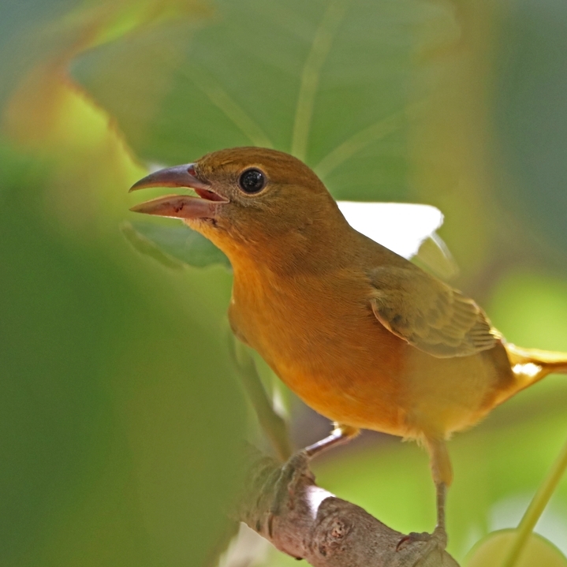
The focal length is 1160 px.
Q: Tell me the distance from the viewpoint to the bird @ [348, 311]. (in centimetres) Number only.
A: 33.2
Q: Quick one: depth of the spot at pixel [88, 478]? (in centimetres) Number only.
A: 15.5
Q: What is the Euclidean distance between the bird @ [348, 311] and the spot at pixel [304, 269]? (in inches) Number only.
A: 0.7
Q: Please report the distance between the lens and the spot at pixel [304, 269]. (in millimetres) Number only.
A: 337
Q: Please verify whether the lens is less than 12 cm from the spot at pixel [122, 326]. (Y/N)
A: N
